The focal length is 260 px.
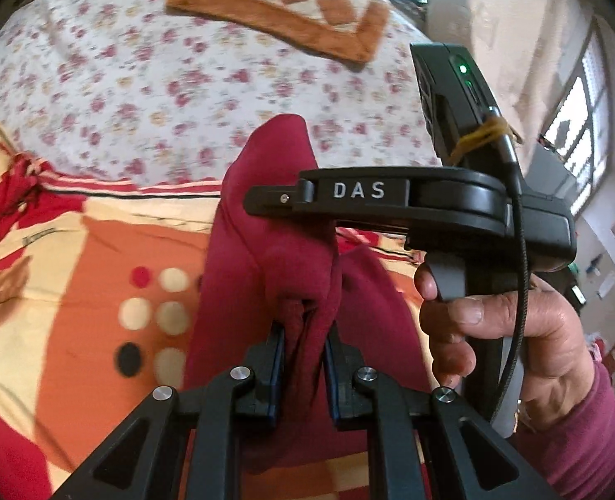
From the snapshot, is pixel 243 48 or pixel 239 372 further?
pixel 243 48

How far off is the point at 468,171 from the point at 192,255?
0.298 m

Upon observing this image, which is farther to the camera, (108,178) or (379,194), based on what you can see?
(108,178)

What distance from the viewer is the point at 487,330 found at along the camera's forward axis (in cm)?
8.9

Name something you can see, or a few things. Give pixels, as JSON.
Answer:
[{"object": "maroon garment", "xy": [272, 246]}]

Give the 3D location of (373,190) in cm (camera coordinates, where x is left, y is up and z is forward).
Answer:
(-2.1, 1.9, 7.8)

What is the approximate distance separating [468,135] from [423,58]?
0.045m

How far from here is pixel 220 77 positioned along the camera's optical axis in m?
0.314

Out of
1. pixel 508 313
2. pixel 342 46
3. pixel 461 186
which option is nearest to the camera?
pixel 461 186

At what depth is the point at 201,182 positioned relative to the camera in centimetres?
35.7

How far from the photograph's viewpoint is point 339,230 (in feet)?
1.492

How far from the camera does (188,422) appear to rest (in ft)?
0.191

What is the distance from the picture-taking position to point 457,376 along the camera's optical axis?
100 millimetres

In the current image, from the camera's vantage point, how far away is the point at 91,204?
0.847ft

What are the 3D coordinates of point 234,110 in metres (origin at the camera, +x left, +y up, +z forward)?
(0.113, 0.219, 0.344)

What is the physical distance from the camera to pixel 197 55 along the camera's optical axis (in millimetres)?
285

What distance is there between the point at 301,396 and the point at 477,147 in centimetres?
12.5

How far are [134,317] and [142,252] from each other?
0.306ft
